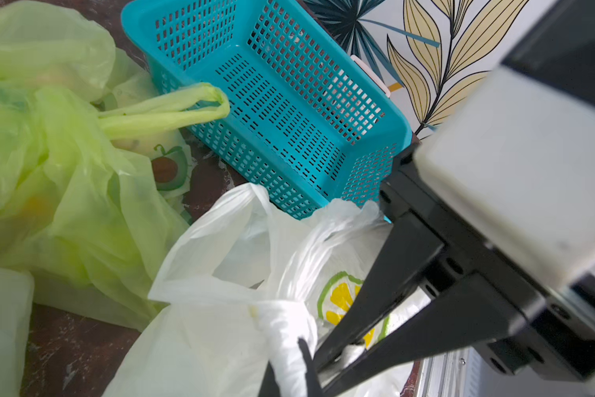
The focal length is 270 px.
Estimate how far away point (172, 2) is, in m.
0.290
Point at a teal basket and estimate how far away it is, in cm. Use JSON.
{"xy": [312, 134], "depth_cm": 47.3}
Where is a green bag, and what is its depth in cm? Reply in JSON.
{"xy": [30, 195], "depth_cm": 16.6}
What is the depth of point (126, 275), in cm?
20.4
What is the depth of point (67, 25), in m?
0.190
